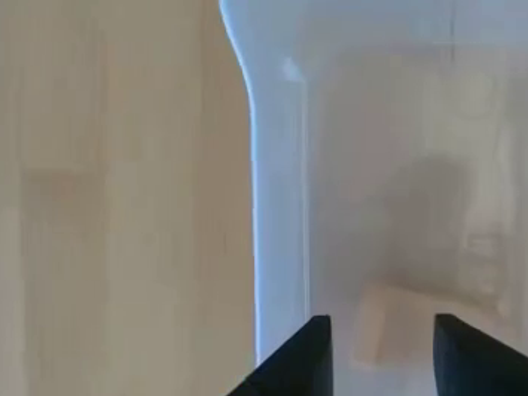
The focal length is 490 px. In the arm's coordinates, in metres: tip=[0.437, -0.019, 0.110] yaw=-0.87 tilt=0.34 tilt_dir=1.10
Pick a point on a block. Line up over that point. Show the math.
Block: at (385, 325)
Going straight down, the gripper lands at: (393, 286)
Offset right in the picture ≈ -0.003 m
Offset up in the picture ≈ -0.019 m
Picture right, in the arm's axes = (cos(yaw), sin(yaw)) = (cos(-0.87), sin(-0.87)) = (0.645, -0.764)
Picture up, in the arm's axes = (-sin(yaw), cos(yaw)) = (0.764, 0.645)
Move = offset right × picture right + offset up × picture up = -0.003 × (0.645, -0.764) + (-0.019) × (0.764, 0.645) = (-0.016, -0.010) m
Target = tip + move = (0.437, -0.019) + (-0.016, -0.010) = (0.421, -0.029) m
Length of the move = √((-0.016)² + (-0.010)²) = 0.019 m
Lined up before moving (within 0.02 m)? 0.019 < 0.02, so yes
